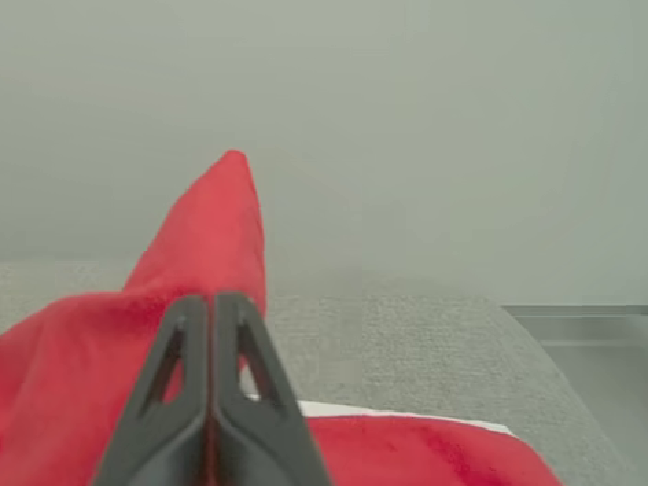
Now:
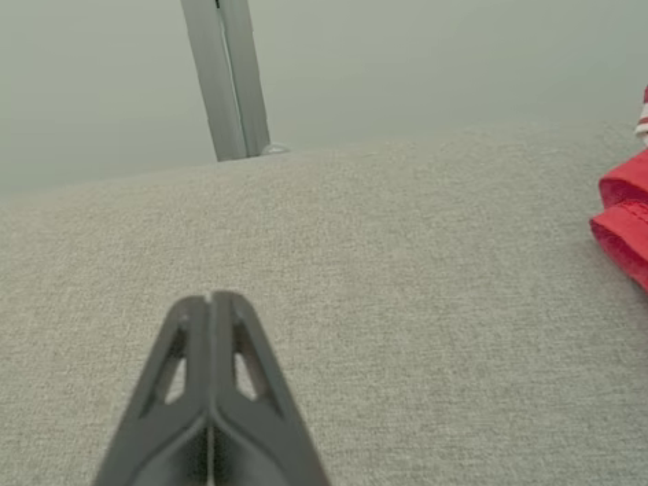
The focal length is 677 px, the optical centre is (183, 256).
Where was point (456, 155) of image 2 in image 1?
out of view
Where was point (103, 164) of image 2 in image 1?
out of view
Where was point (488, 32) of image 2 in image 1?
[127, 97]
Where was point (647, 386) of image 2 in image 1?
out of view
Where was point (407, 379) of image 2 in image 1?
out of view
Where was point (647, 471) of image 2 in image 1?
out of view
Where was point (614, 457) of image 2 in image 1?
out of view
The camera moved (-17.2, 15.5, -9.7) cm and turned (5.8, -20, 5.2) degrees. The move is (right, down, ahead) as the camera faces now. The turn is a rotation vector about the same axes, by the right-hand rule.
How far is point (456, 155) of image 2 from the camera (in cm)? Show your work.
Match in image 1: out of view, so can't triangulate
Depth by eye ≈ 43.0 cm
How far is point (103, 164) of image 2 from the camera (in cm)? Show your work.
Match in image 1: out of view, so can't triangulate
Depth by eye ≈ 88.0 cm
